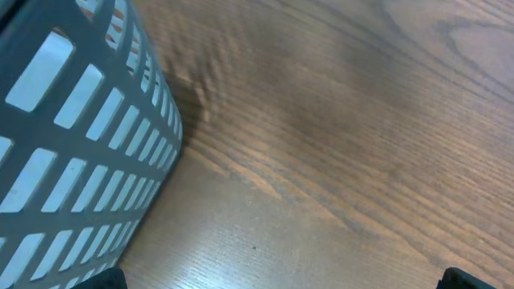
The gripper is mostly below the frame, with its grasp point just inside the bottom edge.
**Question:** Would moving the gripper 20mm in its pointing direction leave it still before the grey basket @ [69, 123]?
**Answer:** Yes.

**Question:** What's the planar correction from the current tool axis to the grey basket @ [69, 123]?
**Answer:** Move 8.0cm to the left and 3.5cm up.

